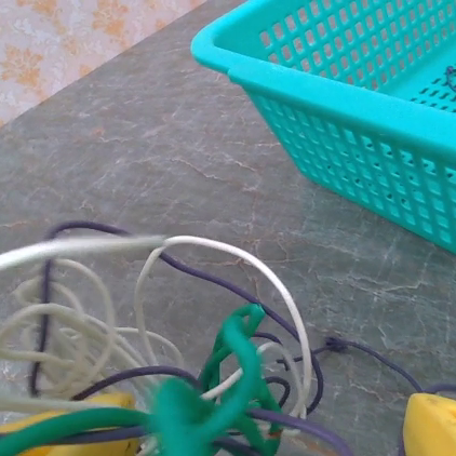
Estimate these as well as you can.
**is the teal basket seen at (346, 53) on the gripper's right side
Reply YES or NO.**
YES

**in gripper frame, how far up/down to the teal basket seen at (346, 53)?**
Up by 71 millimeters

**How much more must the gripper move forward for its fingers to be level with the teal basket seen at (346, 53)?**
Roughly 253 millimeters

